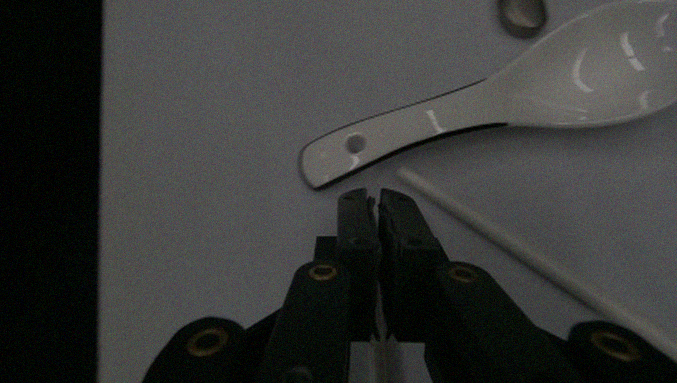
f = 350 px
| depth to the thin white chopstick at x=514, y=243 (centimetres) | 10.8 |
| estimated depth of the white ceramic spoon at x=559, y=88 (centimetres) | 11.7 |
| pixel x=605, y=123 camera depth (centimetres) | 11.1 |
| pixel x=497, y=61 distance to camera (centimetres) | 13.2 |
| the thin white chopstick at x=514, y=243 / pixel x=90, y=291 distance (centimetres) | 13.5 |
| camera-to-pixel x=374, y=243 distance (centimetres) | 7.4 |
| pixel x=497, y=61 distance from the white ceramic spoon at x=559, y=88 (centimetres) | 2.6 |
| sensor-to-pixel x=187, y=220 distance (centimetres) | 11.5 |
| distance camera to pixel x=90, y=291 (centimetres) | 10.9 |
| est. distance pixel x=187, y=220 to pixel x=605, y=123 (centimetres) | 13.9 |
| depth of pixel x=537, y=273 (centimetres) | 10.6 |
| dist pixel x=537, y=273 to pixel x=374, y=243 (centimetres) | 6.4 |
